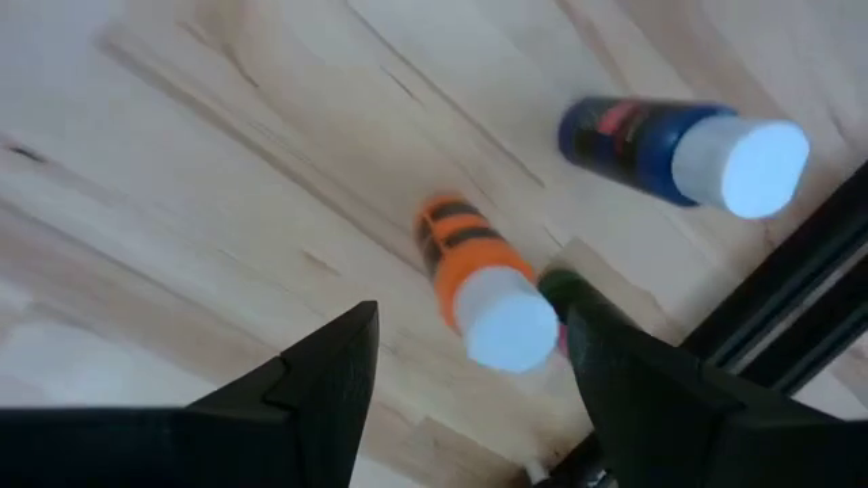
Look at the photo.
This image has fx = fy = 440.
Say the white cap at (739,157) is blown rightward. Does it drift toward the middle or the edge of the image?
The edge.
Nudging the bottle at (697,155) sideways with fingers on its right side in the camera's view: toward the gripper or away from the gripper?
Toward the gripper.
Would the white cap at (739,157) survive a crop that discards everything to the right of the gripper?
No.
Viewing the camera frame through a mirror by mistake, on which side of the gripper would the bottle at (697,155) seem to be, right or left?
Left.
